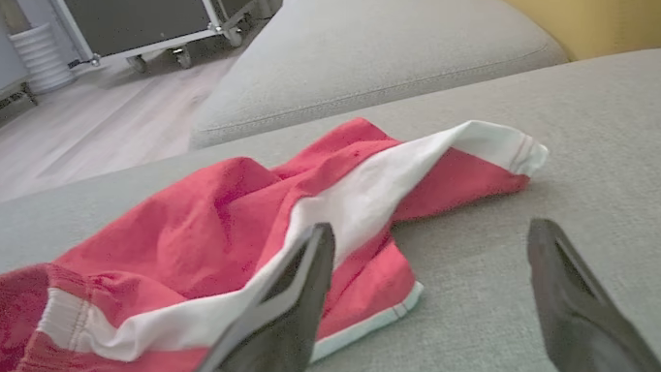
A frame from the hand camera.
In camera coordinates, pixel 628,10 has a depth of 537 mm.
Pixel 141,329 has a depth from the camera of 206 mm.
From the viewpoint of this photo, pixel 229,191 is 269 mm away.
Looking at pixel 585,27 and pixel 52,93, the one further back is pixel 52,93.
The distance between the camera and pixel 520,161 comes out to 258 mm.
Pixel 158,355 has a depth from the camera of 205 mm.
